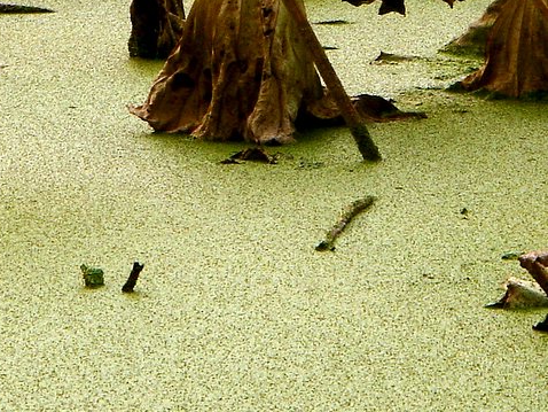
> Give me the width of the small broken stick at (344,222), please. Tell me briefly.
0.01 m
> From this vantage point, how far off is the small broken stick at (344,222)? Tell me briefly.
Estimated at 1.64 m.
